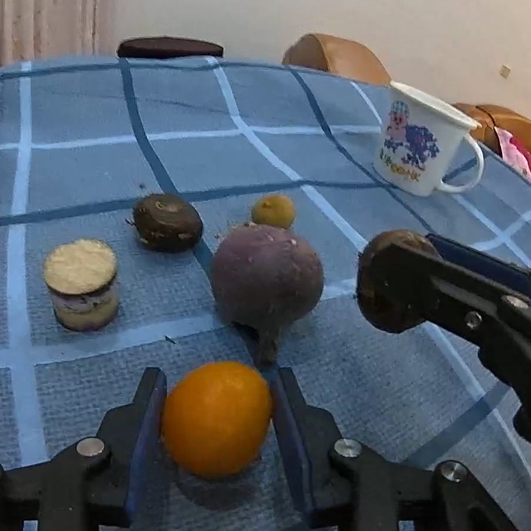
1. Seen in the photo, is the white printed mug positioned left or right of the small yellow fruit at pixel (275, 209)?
right
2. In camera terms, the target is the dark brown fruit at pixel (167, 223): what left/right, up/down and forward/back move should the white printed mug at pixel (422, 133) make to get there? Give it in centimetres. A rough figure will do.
22 cm left, 11 cm down and 9 cm back
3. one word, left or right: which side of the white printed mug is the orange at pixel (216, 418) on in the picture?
left
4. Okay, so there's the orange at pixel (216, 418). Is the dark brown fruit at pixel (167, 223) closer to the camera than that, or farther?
farther
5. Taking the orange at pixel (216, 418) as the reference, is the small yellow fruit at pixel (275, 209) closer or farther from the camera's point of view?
farther
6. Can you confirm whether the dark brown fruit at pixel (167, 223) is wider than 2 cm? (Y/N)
Y
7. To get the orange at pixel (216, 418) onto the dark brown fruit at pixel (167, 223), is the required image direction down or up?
up
